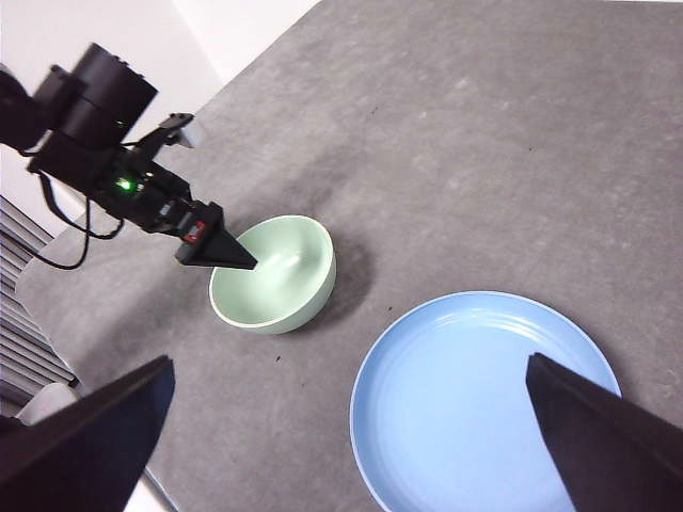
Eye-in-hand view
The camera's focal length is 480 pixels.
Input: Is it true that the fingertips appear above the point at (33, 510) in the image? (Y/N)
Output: Y.
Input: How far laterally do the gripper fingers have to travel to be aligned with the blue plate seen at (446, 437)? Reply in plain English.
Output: Close to 0.075 meters right.
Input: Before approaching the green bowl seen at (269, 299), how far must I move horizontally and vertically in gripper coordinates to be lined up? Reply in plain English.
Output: Move 0.089 meters left and 0.166 meters down.
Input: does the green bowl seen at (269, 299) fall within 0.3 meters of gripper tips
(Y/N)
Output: N
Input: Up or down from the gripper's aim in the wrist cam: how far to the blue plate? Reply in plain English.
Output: A correction of 0.199 meters down.
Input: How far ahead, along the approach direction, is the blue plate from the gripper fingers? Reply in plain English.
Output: 0.196 meters along the approach axis.
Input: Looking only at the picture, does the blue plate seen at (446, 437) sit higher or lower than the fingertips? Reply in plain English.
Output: In the picture, the blue plate seen at (446, 437) appears lower than the fingertips.
